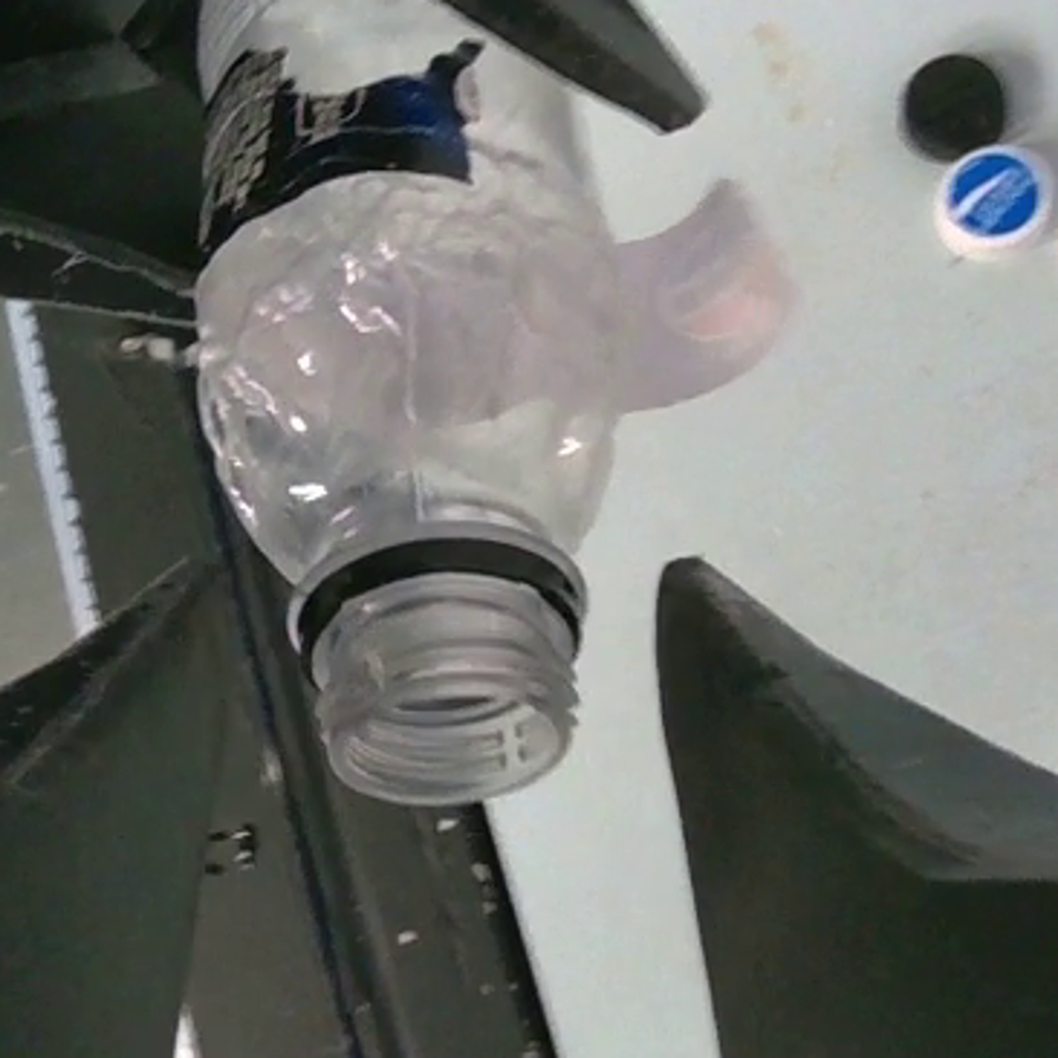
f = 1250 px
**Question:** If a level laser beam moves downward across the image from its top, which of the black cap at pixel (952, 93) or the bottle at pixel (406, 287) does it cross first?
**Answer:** the black cap

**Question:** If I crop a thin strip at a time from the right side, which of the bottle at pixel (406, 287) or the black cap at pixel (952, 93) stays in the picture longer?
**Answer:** the bottle

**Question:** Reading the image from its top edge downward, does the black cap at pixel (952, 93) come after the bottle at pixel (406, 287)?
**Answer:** no

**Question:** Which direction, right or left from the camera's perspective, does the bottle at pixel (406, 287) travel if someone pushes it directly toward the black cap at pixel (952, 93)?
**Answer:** right

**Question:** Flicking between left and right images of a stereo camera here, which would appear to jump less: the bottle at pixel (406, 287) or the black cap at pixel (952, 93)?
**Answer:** the black cap

